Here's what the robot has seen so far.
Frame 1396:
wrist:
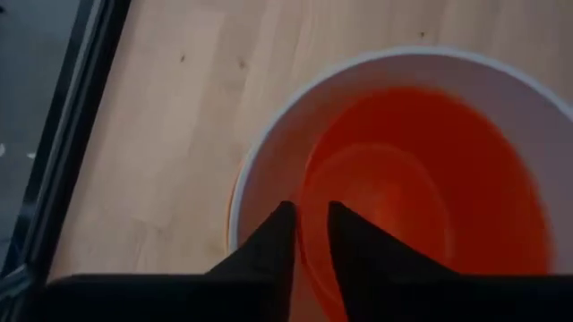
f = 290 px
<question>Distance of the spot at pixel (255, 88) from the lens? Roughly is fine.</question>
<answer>29 cm</answer>
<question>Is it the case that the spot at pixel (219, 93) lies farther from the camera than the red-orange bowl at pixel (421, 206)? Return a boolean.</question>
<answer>true</answer>
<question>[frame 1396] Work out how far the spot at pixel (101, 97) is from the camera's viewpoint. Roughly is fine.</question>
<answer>33 cm</answer>
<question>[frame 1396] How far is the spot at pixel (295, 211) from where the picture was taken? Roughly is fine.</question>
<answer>10 cm</answer>
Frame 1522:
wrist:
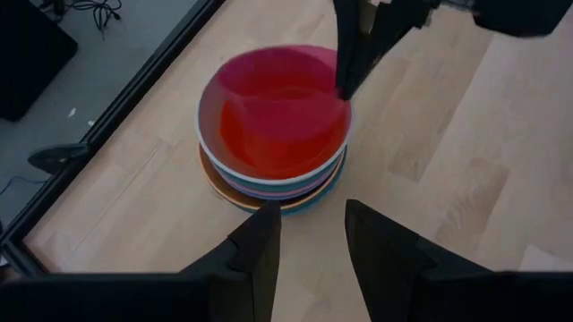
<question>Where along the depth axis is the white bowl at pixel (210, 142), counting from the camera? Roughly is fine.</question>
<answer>27 cm</answer>
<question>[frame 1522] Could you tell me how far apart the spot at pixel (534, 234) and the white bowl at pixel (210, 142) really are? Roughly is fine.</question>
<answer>37 cm</answer>
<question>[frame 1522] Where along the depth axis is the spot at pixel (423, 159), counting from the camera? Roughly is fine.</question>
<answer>38 cm</answer>
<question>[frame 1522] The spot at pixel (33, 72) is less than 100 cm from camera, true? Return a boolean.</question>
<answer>false</answer>
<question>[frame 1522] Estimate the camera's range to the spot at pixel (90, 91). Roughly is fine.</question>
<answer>163 cm</answer>
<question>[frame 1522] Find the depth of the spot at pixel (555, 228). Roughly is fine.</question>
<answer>32 cm</answer>
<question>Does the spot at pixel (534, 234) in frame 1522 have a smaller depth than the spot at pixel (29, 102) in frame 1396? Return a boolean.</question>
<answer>true</answer>
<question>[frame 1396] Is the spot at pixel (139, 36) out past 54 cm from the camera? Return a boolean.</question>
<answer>false</answer>
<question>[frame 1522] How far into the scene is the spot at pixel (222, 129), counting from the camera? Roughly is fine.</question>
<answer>29 cm</answer>
